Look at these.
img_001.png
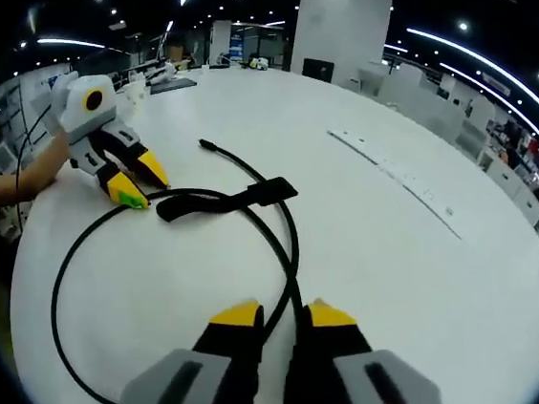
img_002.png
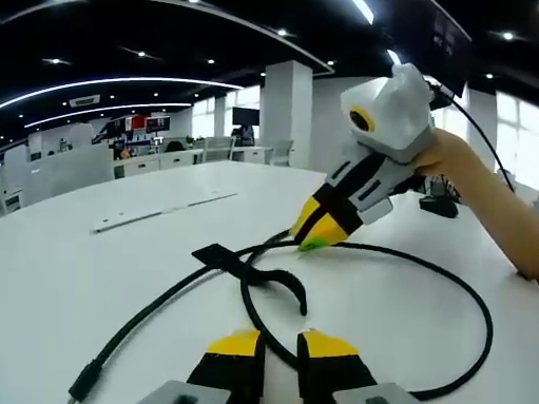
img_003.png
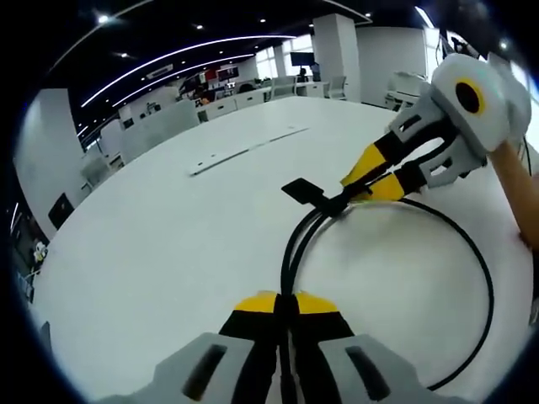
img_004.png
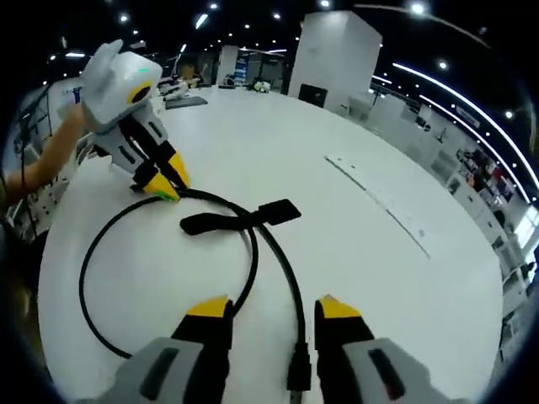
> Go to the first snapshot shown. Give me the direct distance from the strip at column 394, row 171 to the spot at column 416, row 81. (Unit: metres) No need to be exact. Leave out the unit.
2.15
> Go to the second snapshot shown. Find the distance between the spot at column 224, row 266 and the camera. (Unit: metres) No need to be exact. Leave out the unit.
0.20
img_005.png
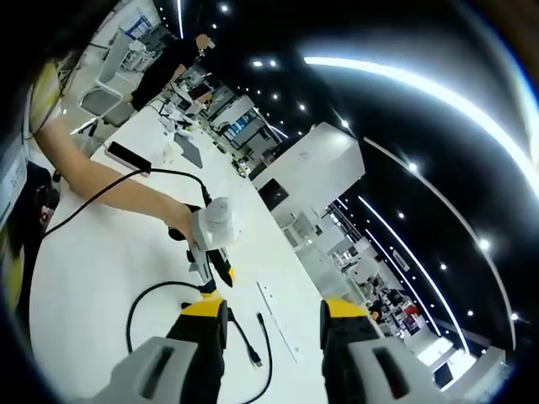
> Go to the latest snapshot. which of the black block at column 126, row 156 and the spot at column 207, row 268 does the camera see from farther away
black block at column 126, row 156
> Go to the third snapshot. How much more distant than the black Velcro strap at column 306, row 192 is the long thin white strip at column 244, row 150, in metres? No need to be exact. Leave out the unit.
0.13
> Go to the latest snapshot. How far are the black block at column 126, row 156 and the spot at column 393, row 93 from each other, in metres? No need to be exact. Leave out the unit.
2.91
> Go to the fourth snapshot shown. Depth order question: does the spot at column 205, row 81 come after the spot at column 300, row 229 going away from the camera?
yes
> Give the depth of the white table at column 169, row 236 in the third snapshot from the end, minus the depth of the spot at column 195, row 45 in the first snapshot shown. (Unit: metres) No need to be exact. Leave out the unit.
-4.02
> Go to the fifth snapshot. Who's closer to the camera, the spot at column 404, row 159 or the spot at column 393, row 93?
spot at column 393, row 93
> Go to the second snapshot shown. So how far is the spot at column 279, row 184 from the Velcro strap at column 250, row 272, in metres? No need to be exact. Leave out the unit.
0.39
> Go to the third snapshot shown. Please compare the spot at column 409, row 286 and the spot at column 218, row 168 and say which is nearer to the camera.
spot at column 409, row 286
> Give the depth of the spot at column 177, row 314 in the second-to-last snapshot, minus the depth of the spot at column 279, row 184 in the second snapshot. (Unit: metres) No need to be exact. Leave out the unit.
-0.45
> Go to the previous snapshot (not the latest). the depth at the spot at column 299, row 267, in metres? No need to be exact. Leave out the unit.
0.17
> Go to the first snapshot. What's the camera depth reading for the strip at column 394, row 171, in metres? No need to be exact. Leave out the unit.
0.27
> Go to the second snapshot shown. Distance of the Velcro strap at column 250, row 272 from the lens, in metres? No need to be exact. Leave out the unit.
0.19
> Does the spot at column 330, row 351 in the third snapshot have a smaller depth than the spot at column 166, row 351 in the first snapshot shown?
yes
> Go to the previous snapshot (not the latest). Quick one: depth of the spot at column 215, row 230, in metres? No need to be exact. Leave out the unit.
0.18
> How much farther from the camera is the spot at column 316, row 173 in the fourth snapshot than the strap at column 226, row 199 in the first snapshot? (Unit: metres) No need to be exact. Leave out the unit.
0.11
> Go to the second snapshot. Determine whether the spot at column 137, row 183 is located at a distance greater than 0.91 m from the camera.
no
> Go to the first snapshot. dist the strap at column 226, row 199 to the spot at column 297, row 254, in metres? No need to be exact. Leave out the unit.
0.09
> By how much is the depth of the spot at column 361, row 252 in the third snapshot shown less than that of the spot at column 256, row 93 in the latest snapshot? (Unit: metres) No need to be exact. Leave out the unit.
4.31
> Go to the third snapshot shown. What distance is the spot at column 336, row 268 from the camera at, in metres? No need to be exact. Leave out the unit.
0.14
